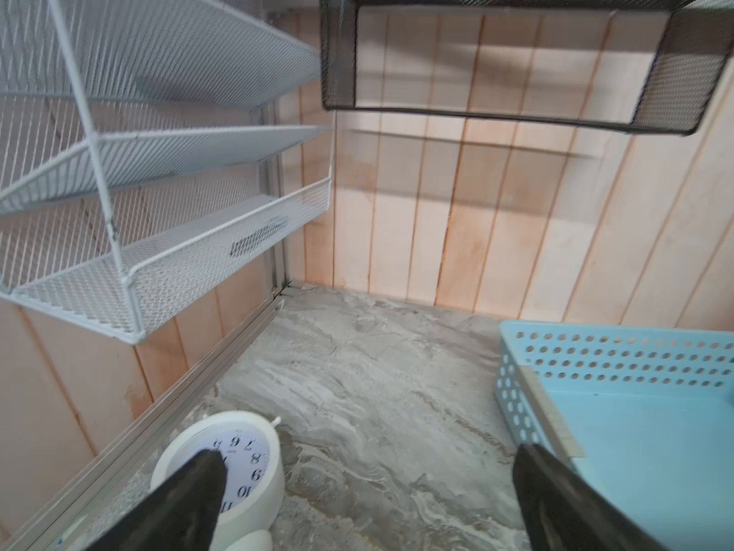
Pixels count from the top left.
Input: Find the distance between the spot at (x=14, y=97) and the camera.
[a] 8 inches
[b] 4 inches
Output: [a] 8 inches
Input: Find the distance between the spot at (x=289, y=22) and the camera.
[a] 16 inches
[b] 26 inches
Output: [a] 16 inches
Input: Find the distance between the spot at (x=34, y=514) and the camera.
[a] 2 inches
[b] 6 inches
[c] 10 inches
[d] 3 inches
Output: [c] 10 inches
